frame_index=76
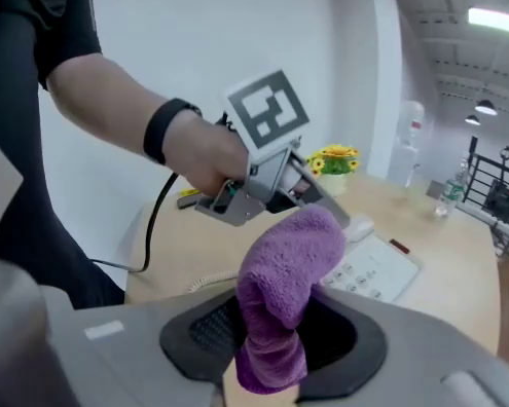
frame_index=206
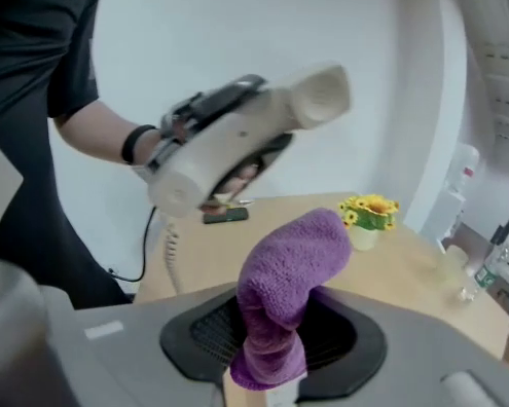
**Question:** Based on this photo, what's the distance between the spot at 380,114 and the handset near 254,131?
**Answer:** The distance is about 101 centimeters.

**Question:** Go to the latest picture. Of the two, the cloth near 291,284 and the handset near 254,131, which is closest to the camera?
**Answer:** The cloth, by the look of it.

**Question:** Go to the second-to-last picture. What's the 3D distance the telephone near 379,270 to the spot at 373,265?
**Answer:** Roughly 1 centimeter.

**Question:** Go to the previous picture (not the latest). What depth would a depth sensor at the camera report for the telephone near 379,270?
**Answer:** Roughly 17 centimeters from the viewpoint.

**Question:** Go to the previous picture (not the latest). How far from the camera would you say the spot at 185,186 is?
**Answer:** The camera is 68 centimeters from the spot at 185,186.

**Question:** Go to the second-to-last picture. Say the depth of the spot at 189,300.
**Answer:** 7 centimeters, roughly.

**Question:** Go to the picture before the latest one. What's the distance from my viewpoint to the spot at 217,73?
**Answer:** I'd estimate 57 centimeters.

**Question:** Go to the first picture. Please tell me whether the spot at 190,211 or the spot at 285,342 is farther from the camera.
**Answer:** The spot at 190,211 lies farther out.

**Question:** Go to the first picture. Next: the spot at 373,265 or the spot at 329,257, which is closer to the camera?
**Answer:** The spot at 329,257.

